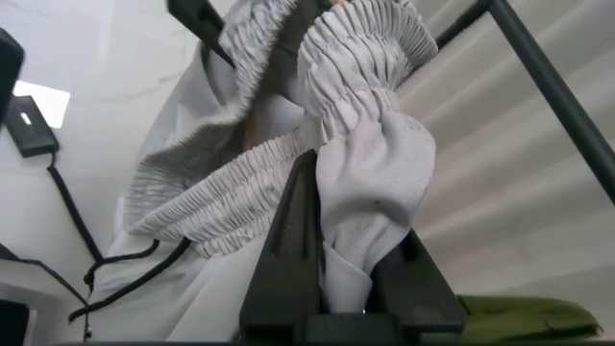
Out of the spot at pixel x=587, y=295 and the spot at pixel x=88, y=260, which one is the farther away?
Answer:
The spot at pixel x=88, y=260
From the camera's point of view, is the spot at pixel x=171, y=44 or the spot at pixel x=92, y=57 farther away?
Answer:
The spot at pixel x=171, y=44
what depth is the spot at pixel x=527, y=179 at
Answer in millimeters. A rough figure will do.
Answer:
959 mm
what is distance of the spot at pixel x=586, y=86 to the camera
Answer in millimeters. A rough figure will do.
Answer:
854 mm
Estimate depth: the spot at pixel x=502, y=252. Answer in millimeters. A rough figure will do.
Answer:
980 mm
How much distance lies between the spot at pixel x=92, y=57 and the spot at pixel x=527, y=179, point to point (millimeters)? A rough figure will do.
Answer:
1681 mm
